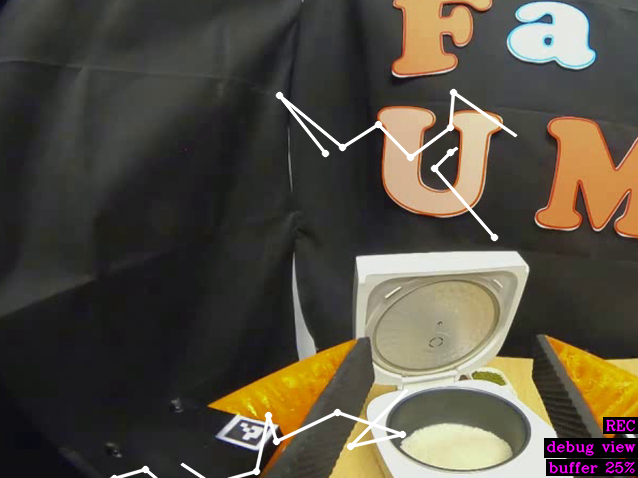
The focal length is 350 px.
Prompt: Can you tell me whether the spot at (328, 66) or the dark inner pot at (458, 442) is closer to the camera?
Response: The dark inner pot at (458, 442)

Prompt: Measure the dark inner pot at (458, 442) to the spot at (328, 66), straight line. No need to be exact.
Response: 105 cm

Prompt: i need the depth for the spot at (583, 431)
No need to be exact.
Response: 6 cm

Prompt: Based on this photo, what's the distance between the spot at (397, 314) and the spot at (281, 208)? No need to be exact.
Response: 66 cm

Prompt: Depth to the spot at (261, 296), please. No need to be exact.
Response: 98 cm

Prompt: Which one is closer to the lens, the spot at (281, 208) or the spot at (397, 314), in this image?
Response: The spot at (397, 314)

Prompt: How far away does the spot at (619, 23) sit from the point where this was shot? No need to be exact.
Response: 41 cm

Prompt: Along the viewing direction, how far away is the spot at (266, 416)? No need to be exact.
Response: 10 cm

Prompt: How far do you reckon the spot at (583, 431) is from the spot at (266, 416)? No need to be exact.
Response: 10 cm

